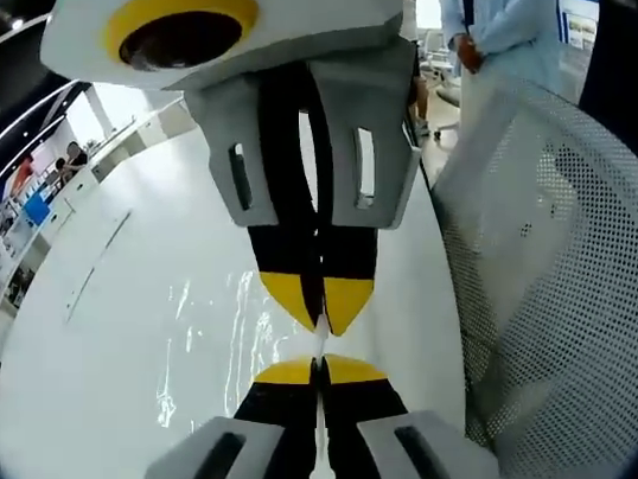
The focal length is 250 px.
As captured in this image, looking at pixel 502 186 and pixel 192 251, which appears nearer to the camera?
pixel 502 186

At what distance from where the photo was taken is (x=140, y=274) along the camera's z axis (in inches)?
11.49

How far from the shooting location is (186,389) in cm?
17.2

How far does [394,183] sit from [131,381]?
11.93 inches

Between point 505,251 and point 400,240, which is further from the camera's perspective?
point 400,240

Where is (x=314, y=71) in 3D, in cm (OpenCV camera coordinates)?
(-0.1, -5.0, 6.3)

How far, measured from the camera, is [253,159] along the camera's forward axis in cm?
9.0

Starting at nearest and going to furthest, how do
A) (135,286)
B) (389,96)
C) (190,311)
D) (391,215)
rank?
(389,96), (391,215), (190,311), (135,286)

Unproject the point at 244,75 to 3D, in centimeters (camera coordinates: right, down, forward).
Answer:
(-2.5, -5.7, 7.1)

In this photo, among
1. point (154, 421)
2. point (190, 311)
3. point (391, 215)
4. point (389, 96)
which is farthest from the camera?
point (190, 311)

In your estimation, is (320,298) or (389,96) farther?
(320,298)

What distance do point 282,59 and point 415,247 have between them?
0.205 metres

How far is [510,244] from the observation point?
162 millimetres

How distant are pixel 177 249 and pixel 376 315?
0.274m

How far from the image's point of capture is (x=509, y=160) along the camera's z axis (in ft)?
0.554

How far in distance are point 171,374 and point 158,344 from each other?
0.140ft

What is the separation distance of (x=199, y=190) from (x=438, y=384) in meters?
0.444

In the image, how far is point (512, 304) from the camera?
145 mm

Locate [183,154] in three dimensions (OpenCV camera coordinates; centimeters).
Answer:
(-37.2, -23.3, 58.7)

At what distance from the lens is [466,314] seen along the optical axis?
18.5 cm

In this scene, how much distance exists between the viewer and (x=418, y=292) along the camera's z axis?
195 mm

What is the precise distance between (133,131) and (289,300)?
343.5 cm

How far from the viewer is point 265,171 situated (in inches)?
3.61
